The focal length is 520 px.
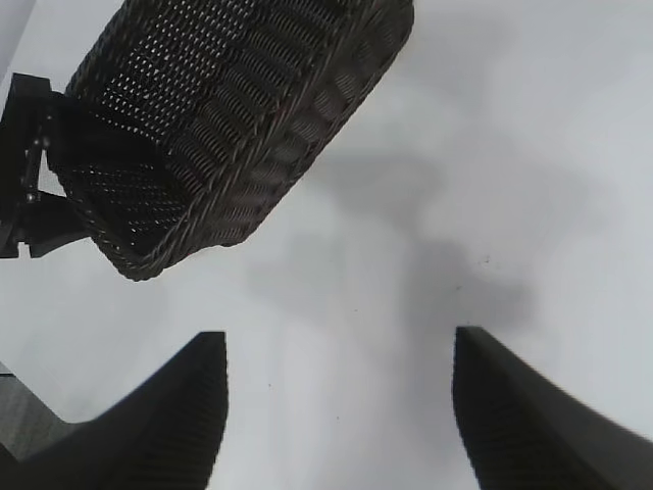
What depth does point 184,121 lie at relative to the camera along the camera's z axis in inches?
16.73

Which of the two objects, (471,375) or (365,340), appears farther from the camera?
(365,340)

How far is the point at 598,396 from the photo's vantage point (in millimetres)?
266

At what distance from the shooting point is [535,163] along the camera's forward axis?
0.994 feet

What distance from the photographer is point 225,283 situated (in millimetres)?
392

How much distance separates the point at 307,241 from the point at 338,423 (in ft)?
0.407

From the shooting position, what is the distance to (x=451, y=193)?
32.2 centimetres

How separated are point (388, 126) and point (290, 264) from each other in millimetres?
120

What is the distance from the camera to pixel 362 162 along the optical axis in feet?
1.163

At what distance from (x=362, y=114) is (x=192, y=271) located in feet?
0.598

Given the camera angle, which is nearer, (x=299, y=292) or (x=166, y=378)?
(x=166, y=378)

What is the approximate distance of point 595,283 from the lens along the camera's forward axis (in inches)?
10.82

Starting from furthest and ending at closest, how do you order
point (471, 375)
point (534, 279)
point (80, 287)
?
point (80, 287) → point (534, 279) → point (471, 375)

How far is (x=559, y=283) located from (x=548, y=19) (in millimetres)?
167

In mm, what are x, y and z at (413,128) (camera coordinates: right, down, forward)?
(53, -71, 341)

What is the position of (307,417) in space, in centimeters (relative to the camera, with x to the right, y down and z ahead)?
(-1.8, 12.3, 34.3)

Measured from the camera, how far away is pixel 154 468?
0.075m

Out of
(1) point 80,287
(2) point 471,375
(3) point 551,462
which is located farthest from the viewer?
(1) point 80,287

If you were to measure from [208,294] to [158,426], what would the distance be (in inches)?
12.96

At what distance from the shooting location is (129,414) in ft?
0.262

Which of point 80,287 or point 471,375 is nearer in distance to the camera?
point 471,375

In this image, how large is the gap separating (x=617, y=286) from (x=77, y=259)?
0.439 m

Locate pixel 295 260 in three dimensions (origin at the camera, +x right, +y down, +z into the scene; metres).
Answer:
(-0.028, 0.019, 0.367)
